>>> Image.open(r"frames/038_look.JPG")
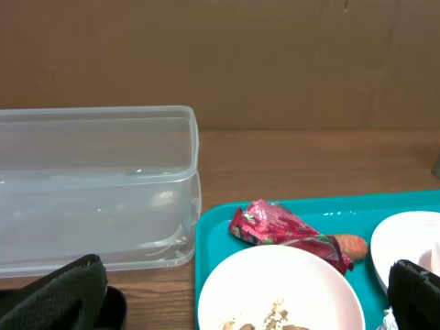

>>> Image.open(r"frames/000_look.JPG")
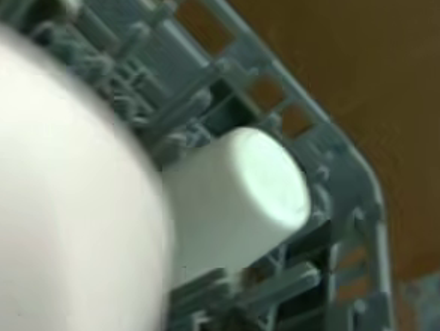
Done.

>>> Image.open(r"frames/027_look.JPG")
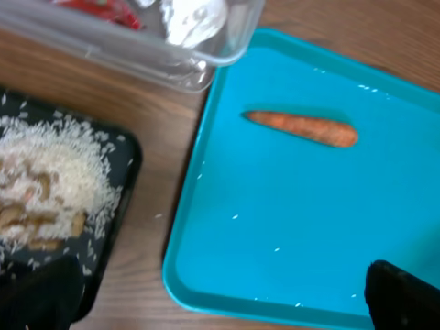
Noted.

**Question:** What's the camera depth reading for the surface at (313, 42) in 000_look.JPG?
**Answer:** ~49.7 centimetres

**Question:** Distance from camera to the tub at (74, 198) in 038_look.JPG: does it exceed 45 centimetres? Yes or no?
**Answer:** no

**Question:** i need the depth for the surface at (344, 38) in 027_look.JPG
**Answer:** ~32.6 centimetres

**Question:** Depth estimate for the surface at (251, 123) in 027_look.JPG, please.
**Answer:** ~31.4 centimetres

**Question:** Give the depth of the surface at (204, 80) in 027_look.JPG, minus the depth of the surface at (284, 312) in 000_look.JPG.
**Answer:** -5.0 centimetres

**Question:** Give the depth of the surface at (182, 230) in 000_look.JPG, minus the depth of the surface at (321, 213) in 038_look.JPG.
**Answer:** -13.8 centimetres

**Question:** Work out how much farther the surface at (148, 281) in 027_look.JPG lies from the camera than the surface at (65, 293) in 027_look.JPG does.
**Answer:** ~23.1 centimetres

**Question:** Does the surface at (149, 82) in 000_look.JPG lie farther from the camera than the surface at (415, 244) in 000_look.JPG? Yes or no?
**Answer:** no

